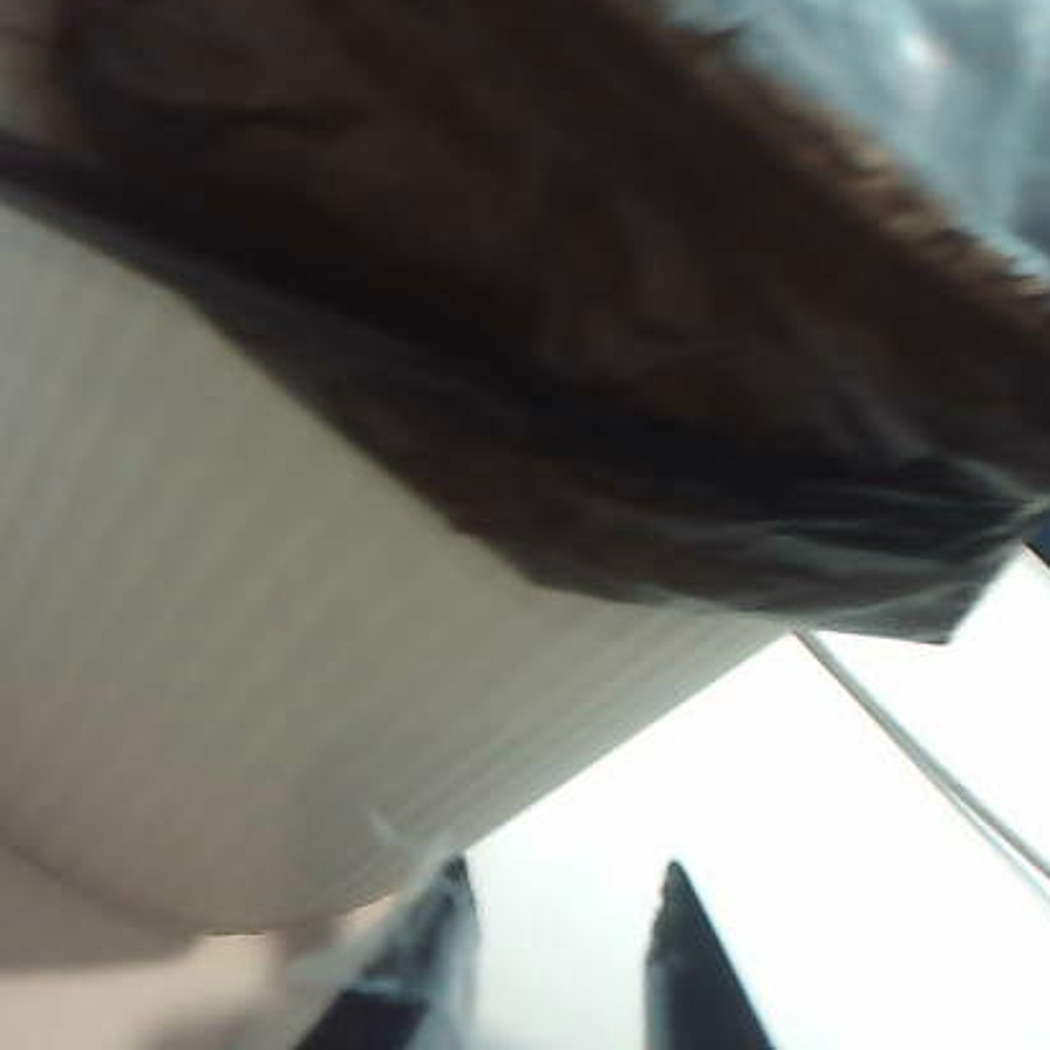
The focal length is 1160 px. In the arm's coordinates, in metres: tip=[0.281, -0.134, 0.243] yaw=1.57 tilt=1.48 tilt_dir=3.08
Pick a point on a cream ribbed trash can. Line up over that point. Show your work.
Cream ribbed trash can: at (190, 652)
Going straight down, the gripper lands: below the image
Error right in the image ≈ -0.028 m
Error up in the image ≈ 0.096 m
Image right, in the arm's axes = (cos(yaw), sin(yaw)) = (cos(1.57), sin(1.57)) = (0.001, 1.000)
Image up, in the arm's axes = (-sin(yaw), cos(yaw)) = (-1.000, 0.001)
Move = error right * image right + error up * image up = -0.028 * (0.001, 1.000) + 0.096 * (-1.000, 0.001) = (-0.096, -0.028) m
New position = tip + move = (0.281, -0.134) + (-0.096, -0.028) = (0.185, -0.162) m
Distance to move = sqrt((-0.096)^2 + (-0.028)^2) = 0.100 m
Already lined up (within 0.02 m)? 0.100 >= 0.02, so no
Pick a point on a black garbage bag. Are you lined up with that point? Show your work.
Black garbage bag: at (338, 77)
Going straight down, the gripper lands: below the image
Error right in the image ≈ -0.048 m
Error up in the image ≈ 0.079 m
Image right, in the arm's axes = (cos(yaw), sin(yaw)) = (cos(1.57), sin(1.57)) = (0.001, 1.000)
Image up, in the arm's axes = (-sin(yaw), cos(yaw)) = (-1.000, 0.001)
Move = error right * image right + error up * image up = -0.048 * (0.001, 1.000) + 0.079 * (-1.000, 0.001) = (-0.079, -0.048) m
New position = tip + move = (0.281, -0.134) + (-0.079, -0.048) = (0.202, -0.182) m
Distance to move = sqrt((-0.079)^2 + (-0.048)^2) = 0.092 m
Lined up (within 0.02 m)? 0.092 >= 0.02, so no
